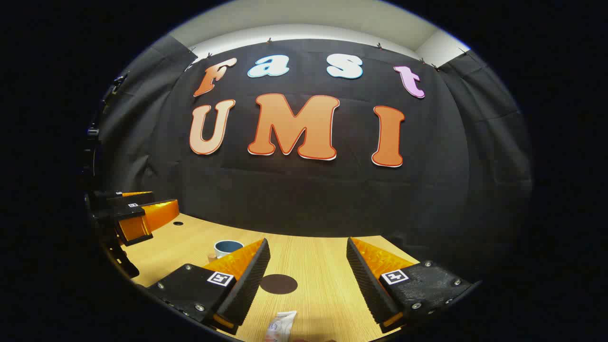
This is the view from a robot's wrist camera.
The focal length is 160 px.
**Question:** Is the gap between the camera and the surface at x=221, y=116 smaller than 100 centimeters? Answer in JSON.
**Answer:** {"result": true}

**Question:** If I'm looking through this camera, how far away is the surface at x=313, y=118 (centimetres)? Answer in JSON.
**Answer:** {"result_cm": 58.0}

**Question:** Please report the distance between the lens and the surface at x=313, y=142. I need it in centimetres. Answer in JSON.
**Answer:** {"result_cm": 58.3}

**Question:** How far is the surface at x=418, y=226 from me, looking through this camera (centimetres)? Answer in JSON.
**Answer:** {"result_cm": 55.2}

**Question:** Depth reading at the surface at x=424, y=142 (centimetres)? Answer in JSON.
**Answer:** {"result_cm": 52.9}

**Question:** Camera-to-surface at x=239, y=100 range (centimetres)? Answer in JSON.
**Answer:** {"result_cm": 61.2}

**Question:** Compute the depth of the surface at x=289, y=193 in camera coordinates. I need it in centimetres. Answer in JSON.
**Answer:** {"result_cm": 60.8}

